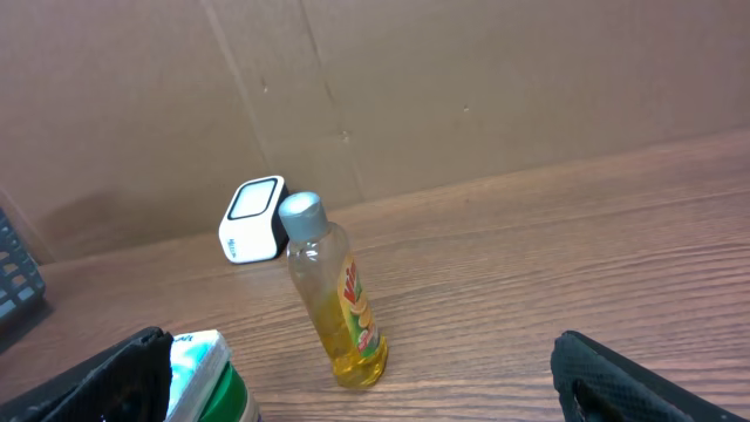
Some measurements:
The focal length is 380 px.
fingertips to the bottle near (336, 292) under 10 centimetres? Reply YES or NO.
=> NO
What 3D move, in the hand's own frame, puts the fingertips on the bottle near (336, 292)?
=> left: 2.7 centimetres; down: 10.1 centimetres; forward: 15.8 centimetres
